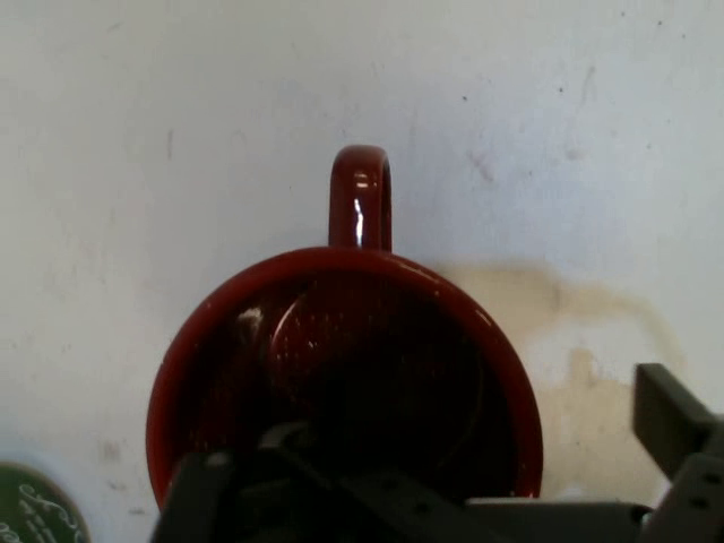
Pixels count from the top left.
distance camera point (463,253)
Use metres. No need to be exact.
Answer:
0.25
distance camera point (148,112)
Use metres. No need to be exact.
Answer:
0.26
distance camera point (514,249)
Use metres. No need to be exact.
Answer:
0.25
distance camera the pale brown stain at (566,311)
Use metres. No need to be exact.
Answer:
0.24
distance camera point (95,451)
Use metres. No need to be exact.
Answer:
0.27
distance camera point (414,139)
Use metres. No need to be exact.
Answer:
0.25
